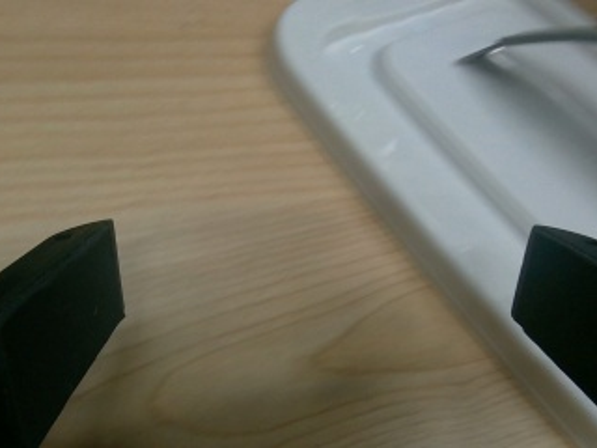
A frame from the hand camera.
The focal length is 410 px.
Is it more than 8 cm from the camera to point <556, 398>? (yes/no)
yes
distance from camera to point <370, 363>? Give it in centimeters. Number only.
11.6
What's the depth to point <413, 238>? Give it in centimeters. Number only.
14.1
depth check: point <239, 344> beyond point <416, 144>? (yes/no)
no
the camera and point <325, 363> less than 5 cm apart? (yes/no)
no
How far is point <174, 217> from where the picture was taken? Give it in centimeters. Number only.
12.4
What's the straight distance from point <556, 398> over to point <413, 238>? Give it in centimeters. Number only.
6.1
If I drew a straight line from point <370, 363> to point <325, 363>, how long would it be? Give it in centimeters. Number only.
1.3
